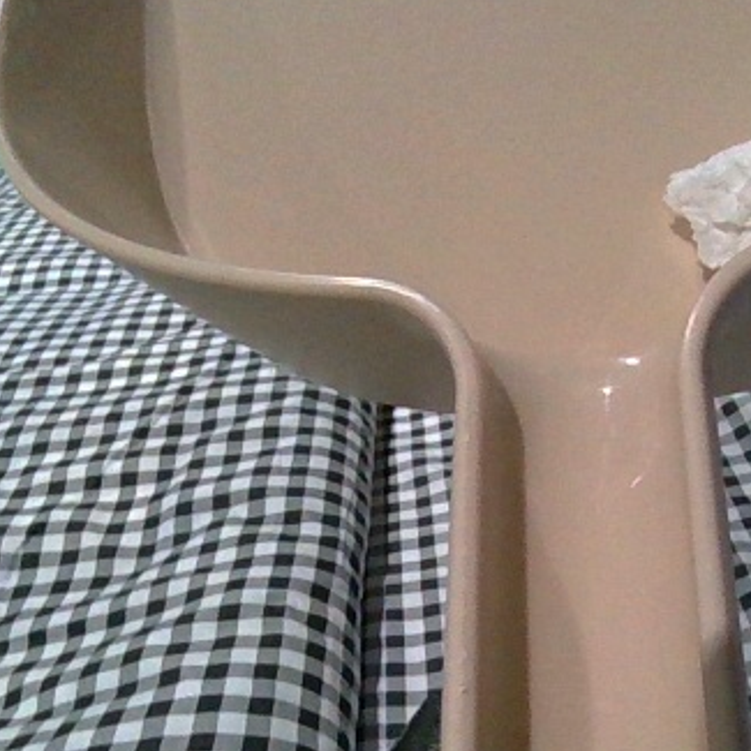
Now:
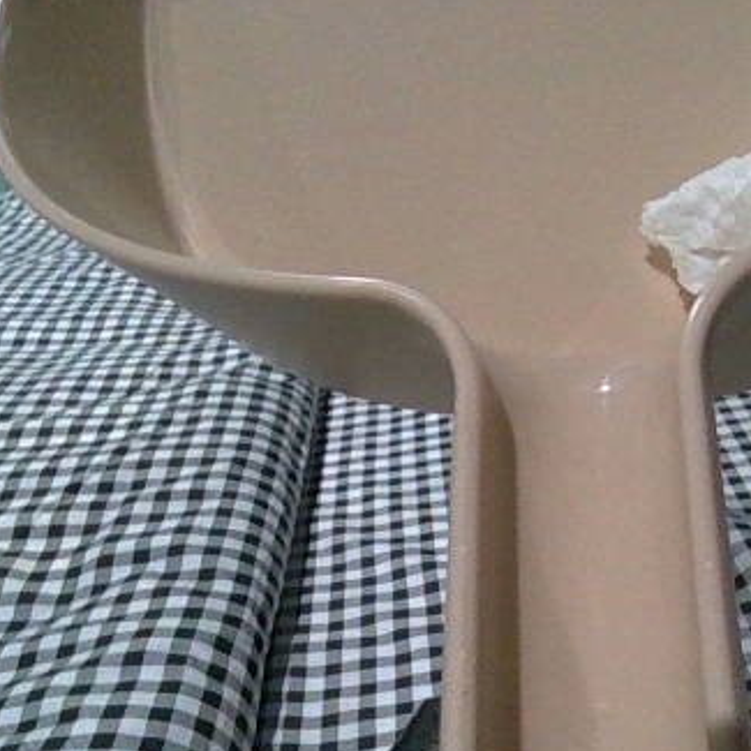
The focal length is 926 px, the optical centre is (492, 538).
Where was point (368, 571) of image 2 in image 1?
hidden
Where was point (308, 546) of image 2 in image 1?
[389, 480]
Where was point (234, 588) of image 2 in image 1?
[323, 530]
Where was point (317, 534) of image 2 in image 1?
[397, 467]
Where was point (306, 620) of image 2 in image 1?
[396, 559]
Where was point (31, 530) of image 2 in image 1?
[103, 480]
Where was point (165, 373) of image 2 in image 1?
hidden
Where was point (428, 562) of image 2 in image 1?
hidden
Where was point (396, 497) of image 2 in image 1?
hidden
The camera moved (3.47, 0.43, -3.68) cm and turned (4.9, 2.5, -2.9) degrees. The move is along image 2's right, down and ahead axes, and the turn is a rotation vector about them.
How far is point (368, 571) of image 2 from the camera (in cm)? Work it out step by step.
Same point in image 1: hidden, so can't triangulate
Estimated depth ~ 62.0 cm
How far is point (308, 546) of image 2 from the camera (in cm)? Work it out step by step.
Same point in image 1: (389, 480)
Lens distortion: small
Corrected for the turn = (389, 480) rotated by (-4.9, -2.5, 2.9) degrees = (349, 553)
Shift in x = 349 - 308 = 41 px
Pixels from centre = 349 - 492 = -143 px
Depth = (focal length * move right - pixels from centre * move ahead) / shift = (926 * 3.47 - (-143) * (-3.68)) / 41 = (3213.22 - 526.24) / 41 = 2686.98 / 41 = 65.5 cm
